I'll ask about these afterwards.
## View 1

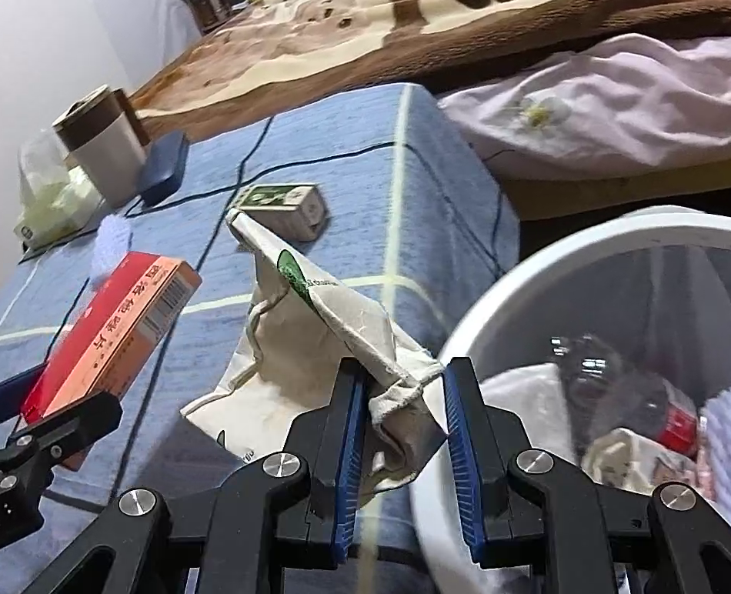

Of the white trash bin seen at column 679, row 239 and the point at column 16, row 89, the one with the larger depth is the point at column 16, row 89.
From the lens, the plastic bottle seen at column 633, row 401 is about twenty-one centimetres away.
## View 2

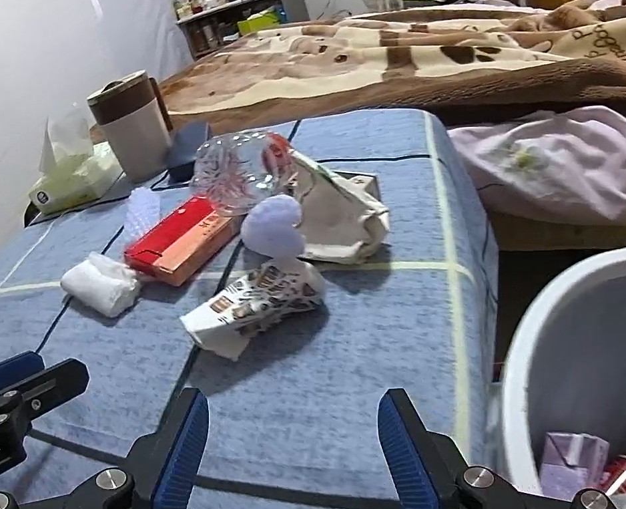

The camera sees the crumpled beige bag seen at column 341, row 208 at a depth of twenty-eight centimetres.
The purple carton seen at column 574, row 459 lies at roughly nineteen centimetres from the camera.
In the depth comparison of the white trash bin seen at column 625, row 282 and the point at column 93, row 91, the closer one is the white trash bin seen at column 625, row 282.
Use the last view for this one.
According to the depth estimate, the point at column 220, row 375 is twenty-three centimetres from the camera.
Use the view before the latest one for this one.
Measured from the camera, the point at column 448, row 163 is forty-five centimetres away.
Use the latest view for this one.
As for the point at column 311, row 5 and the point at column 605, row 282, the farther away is the point at column 311, row 5.
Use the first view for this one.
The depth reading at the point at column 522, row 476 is seven centimetres.
